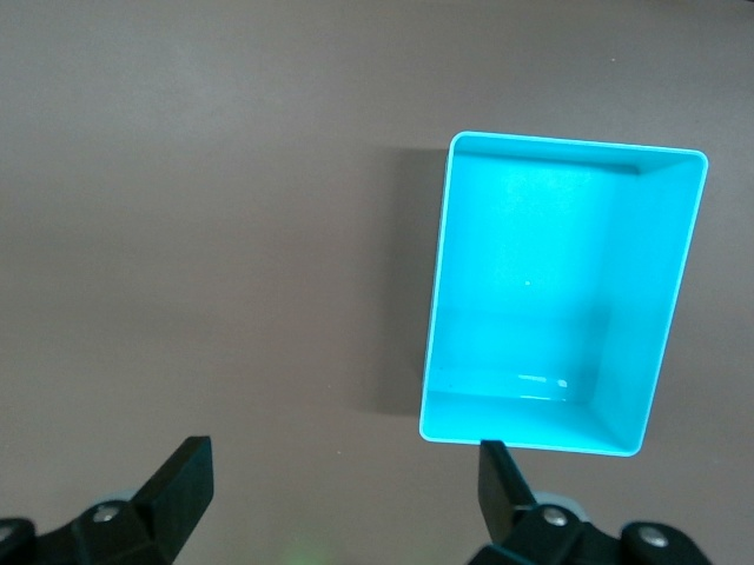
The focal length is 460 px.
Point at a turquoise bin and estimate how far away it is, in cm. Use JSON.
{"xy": [563, 244], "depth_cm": 54.7}
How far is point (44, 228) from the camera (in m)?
0.556
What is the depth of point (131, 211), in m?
0.549
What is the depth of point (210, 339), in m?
0.581
